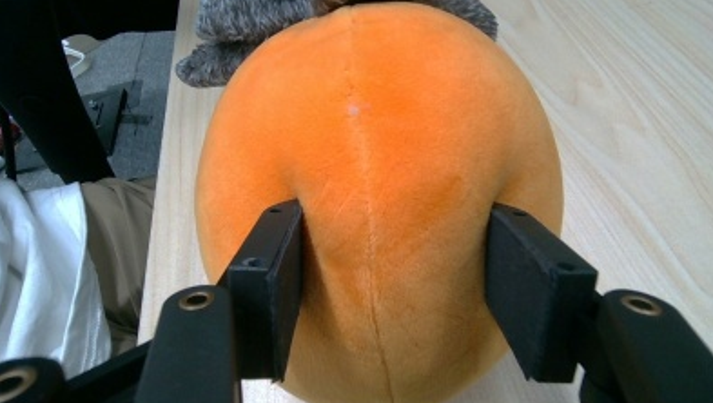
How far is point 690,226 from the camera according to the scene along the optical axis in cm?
17.4

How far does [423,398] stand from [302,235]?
0.155 ft

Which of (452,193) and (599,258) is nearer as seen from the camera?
(452,193)

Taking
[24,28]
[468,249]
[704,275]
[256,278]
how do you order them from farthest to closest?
[24,28], [704,275], [468,249], [256,278]

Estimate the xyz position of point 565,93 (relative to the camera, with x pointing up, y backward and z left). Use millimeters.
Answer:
(62, -228, -120)

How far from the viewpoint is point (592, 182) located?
0.626ft

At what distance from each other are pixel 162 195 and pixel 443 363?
0.175m

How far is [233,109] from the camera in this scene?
98 millimetres

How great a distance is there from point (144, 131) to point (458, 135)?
1348mm

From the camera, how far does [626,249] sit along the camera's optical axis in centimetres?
17.0

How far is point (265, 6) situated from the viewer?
0.163 meters

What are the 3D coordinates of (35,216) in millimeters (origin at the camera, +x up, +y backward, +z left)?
(-11, -278, 229)

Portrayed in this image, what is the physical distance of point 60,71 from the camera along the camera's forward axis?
375 millimetres

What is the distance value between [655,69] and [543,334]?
24.0 cm

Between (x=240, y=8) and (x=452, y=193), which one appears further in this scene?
(x=240, y=8)

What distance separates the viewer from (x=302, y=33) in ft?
0.319

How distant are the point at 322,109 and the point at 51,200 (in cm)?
31.5

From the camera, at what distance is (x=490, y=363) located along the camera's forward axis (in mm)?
97

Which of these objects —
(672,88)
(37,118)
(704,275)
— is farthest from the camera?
(37,118)

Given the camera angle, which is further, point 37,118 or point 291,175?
point 37,118

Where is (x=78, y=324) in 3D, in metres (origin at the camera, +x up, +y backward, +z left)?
(-0.077, -0.244, 0.174)

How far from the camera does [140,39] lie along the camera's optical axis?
153.0 cm
